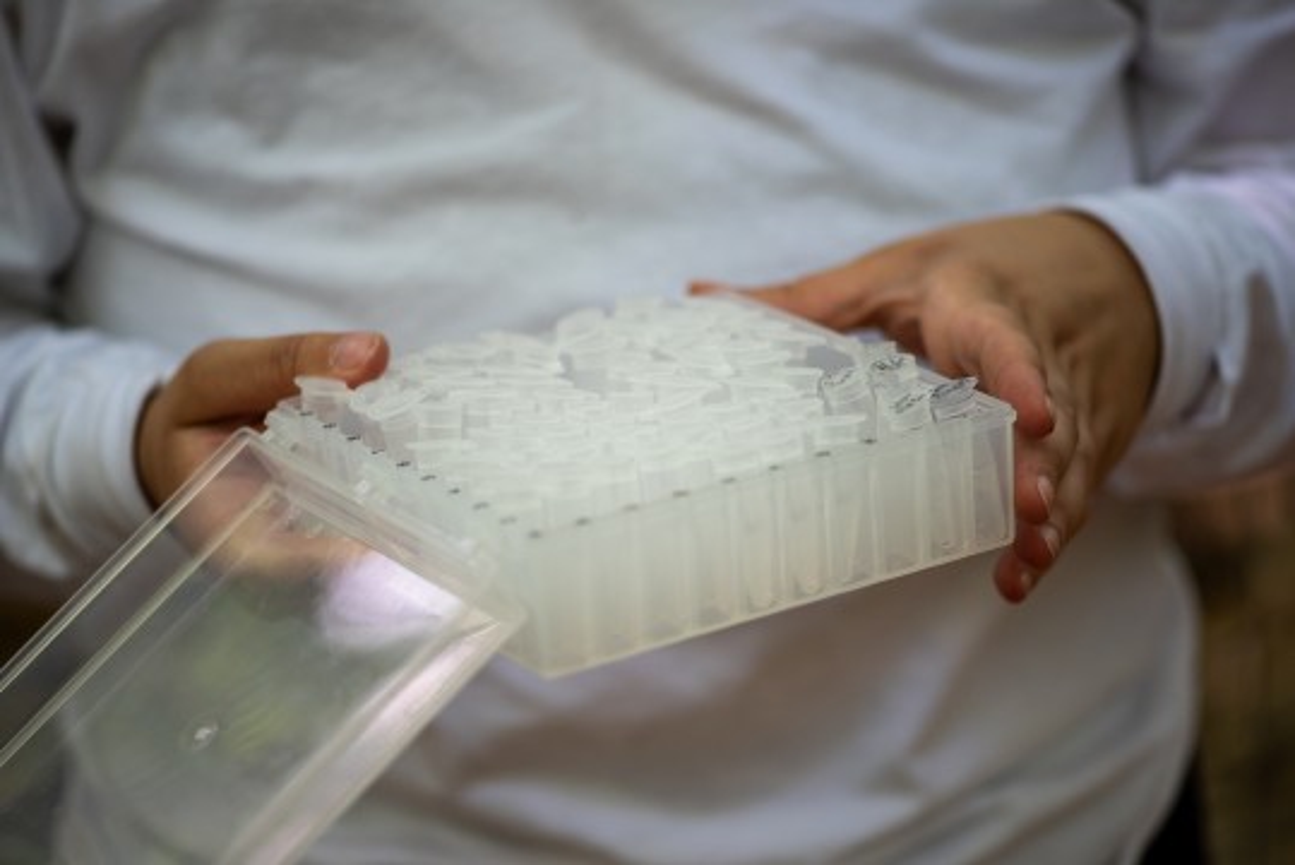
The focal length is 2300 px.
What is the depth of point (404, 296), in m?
0.745
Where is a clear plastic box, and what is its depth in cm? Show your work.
Location: (666, 464)
Endpoints: (270, 436), (1005, 479)
Size in the image = sqrt((1005 - 270)^2 + (479 - 436)^2) = 736 px
Physical size: about 18.8 cm
Distance = focal length * physical size / size in the image = 2300 * 18.8 / 736 = 58.8 cm
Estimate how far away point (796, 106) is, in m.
0.745
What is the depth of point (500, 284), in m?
0.742
